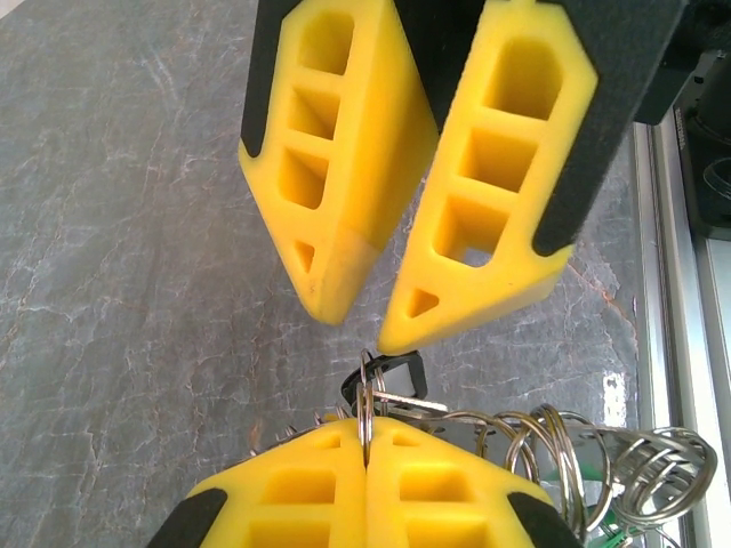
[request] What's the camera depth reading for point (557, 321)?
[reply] Approximately 0.26 m
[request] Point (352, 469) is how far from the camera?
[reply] Approximately 0.07 m
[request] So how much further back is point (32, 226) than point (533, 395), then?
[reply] Approximately 0.11 m
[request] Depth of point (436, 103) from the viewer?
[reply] Approximately 0.11 m
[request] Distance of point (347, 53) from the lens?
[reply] Approximately 0.09 m
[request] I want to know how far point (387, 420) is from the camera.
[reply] Approximately 0.09 m
